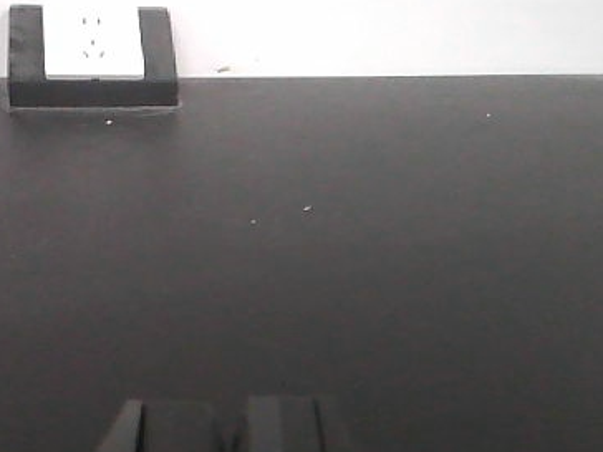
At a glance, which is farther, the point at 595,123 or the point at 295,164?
the point at 595,123

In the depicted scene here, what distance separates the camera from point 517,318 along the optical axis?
46.2 centimetres

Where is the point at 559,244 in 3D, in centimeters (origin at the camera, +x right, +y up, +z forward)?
(16.8, -1.2, 55.5)

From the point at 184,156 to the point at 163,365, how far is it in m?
0.275

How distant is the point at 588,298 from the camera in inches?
19.30

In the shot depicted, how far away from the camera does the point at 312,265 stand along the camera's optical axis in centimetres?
49.4

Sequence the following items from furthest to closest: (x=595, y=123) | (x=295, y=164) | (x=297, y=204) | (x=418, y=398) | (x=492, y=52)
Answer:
(x=492, y=52)
(x=595, y=123)
(x=295, y=164)
(x=297, y=204)
(x=418, y=398)

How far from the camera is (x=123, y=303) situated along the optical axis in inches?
17.18

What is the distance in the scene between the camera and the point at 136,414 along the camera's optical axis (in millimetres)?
111

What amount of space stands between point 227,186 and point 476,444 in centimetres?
29.2

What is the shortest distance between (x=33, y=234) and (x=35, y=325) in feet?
0.343

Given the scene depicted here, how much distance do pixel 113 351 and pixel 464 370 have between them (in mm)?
175

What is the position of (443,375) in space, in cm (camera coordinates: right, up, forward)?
(6.9, -7.4, 40.7)

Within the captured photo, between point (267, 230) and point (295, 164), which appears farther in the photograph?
point (295, 164)

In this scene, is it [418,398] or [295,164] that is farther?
[295,164]

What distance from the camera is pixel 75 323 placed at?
0.413 m

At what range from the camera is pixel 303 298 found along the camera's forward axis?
459mm

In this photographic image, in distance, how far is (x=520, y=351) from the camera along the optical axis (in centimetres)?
43.3

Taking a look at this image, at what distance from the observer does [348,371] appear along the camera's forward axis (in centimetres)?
40.2

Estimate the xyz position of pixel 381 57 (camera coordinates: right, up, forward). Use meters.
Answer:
(0.083, 0.176, 0.868)

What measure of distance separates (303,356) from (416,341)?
0.207ft

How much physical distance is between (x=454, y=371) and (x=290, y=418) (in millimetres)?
316

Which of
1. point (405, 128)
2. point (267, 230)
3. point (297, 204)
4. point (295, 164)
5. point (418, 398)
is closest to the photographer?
point (418, 398)
